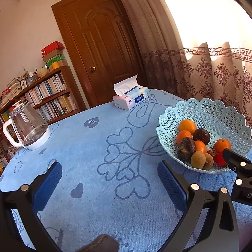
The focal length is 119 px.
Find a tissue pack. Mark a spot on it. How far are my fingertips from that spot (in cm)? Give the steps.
Where the fingertips would meet: at (109, 159), depth ~ 13.1 cm
Tissue pack: at (130, 96), depth ~ 42.3 cm
Ahead = object depth - fingertip depth = 42.3 - 13.1 = 29.2 cm
Right of the fingertips ~ 7.6 cm
Down from the fingertips ~ -15.0 cm
Distance = sqrt(ahead**2 + right**2 + down**2) = sqrt(29.2**2 + 7.6**2 + (-15.0)**2) = 33.7 cm
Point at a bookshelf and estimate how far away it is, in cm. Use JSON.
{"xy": [43, 96], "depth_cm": 125.2}
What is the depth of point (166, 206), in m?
0.136
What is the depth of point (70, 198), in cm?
20.2
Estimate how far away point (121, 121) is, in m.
0.377
